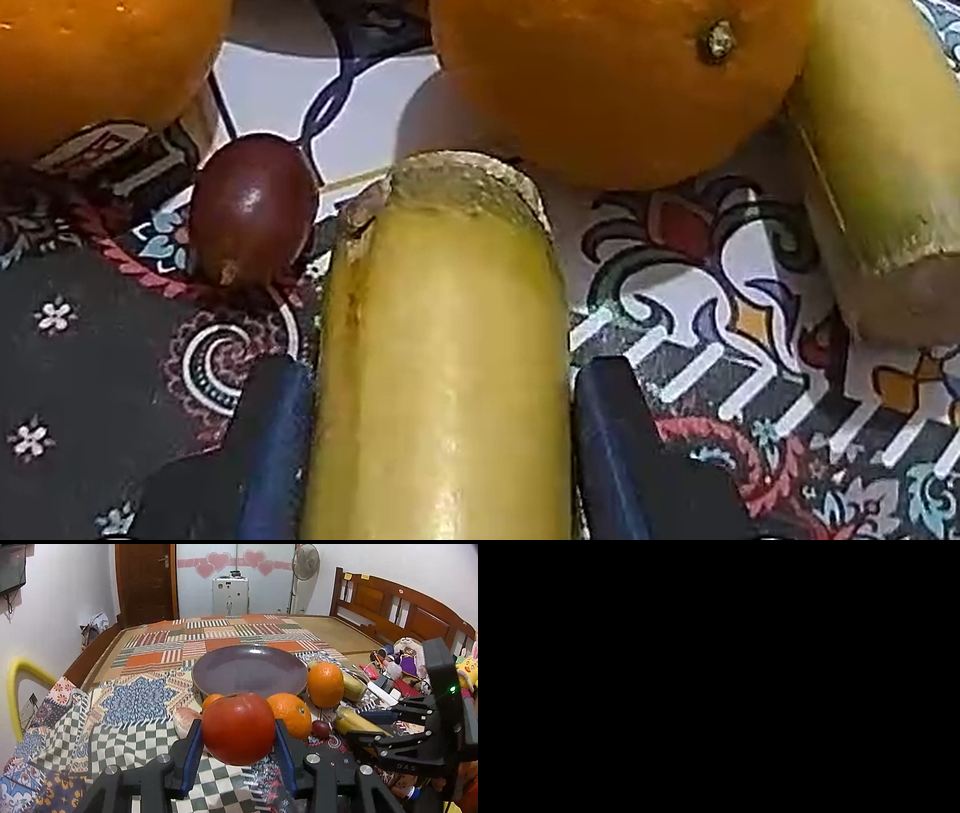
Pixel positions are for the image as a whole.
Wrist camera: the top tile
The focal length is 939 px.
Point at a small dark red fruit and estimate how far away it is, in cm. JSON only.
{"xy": [252, 204], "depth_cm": 14.3}
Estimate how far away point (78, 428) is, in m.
0.130
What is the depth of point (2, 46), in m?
0.131
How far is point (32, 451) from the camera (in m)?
0.127
